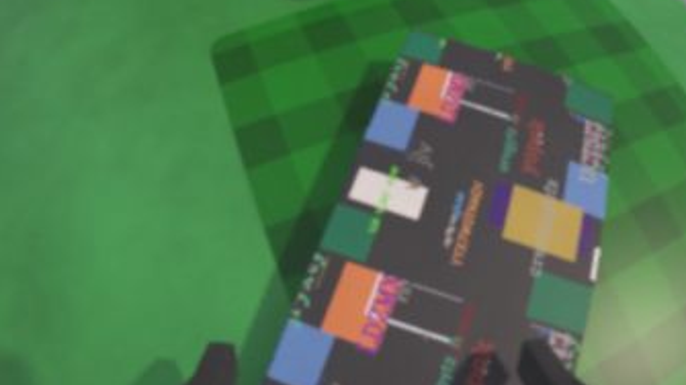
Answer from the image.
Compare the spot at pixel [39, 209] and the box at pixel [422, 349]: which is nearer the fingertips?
The box

